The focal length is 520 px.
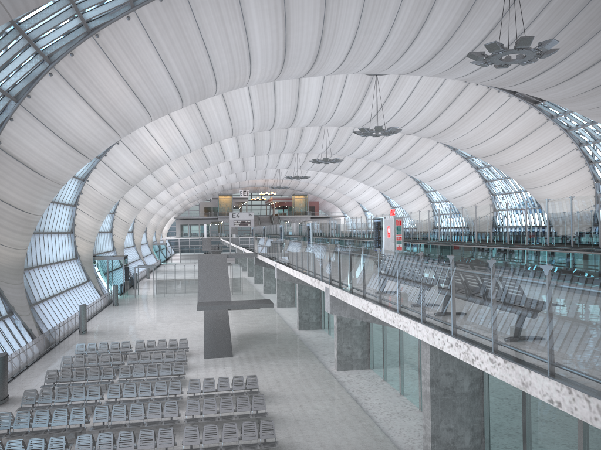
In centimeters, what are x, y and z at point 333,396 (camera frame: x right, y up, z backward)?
(125, -658, -1995)

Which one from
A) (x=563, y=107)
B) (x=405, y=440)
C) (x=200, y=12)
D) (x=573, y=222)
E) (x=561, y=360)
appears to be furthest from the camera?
(x=563, y=107)

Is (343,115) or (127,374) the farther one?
(343,115)

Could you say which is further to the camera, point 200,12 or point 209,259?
point 209,259

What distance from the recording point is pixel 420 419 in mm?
17647

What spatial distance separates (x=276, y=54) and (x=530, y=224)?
60.3 feet

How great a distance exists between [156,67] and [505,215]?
18.2 metres

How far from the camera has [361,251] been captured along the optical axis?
1070 centimetres

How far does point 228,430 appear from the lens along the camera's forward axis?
48.6 ft

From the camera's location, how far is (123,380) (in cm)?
2105

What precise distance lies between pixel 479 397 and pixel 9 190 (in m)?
23.6

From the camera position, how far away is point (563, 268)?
468 centimetres

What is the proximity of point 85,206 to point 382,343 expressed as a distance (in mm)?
31272

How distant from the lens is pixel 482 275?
6.04m

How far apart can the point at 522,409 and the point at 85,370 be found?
55.1 ft

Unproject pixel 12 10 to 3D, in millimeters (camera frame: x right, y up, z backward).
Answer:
(-7505, 5593, -13569)

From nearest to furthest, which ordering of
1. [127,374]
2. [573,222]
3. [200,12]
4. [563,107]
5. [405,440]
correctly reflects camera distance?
[573,222] < [405,440] < [127,374] < [200,12] < [563,107]

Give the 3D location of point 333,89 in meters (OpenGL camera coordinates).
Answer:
(2.84, 11.62, -44.51)

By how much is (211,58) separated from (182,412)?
57.6ft

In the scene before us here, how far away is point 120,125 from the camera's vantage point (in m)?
28.5

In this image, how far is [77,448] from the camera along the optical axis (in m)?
15.4

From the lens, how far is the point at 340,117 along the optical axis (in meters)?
49.4
